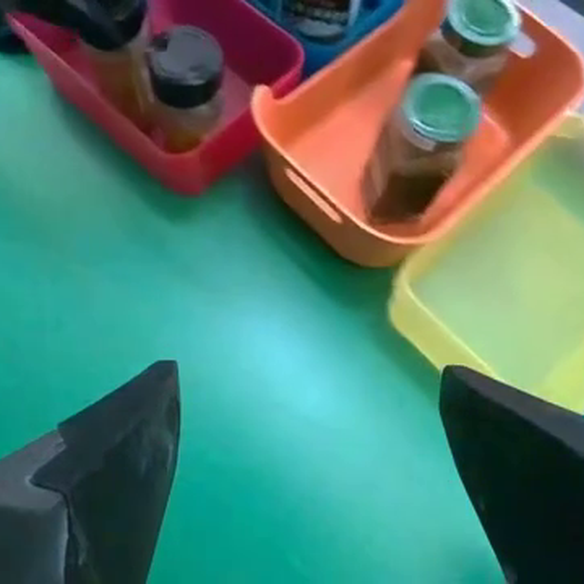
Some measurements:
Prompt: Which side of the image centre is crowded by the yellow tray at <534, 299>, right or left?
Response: right

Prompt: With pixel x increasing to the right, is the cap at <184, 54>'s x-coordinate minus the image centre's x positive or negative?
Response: negative

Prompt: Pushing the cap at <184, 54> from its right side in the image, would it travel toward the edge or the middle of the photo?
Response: the edge

